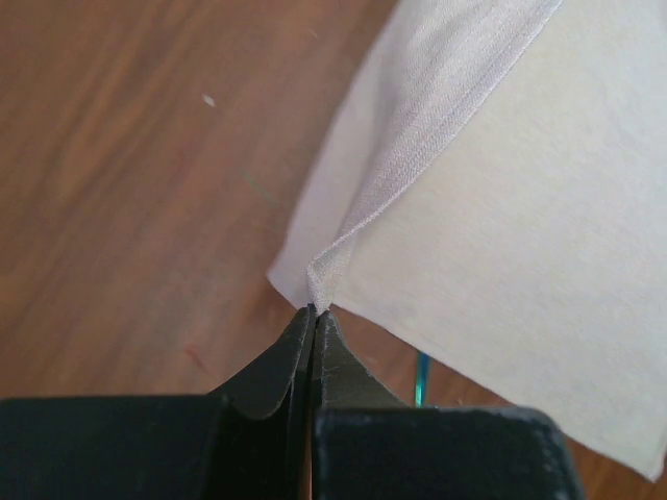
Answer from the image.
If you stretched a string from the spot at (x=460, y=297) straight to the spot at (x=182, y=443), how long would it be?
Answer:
~289 mm
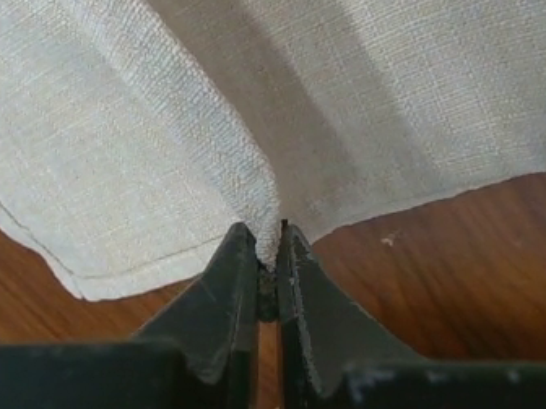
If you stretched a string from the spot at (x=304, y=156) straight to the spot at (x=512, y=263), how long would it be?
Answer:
~61 mm
